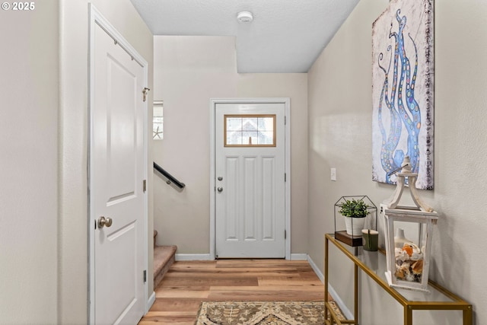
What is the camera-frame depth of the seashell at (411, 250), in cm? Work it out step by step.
Edge pixels: (404, 243), (417, 253)
True span across the line of sight ≈ 6.7 cm
Span in pixels = √((417 − 404)² + (253 − 243)²) = 16 px
Focal length ≈ 310 px
Depth = focal length × true span ÷ span in pixels = 310 × 6.7 ÷ 16 = 129.8 cm
